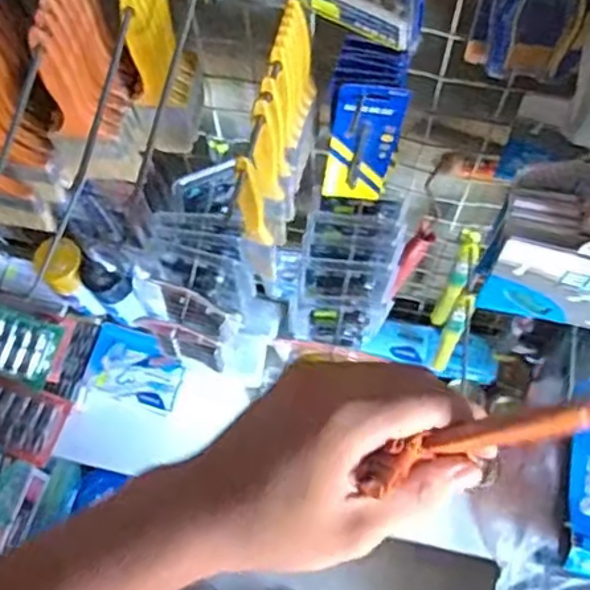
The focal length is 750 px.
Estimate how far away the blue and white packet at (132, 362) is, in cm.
112.0
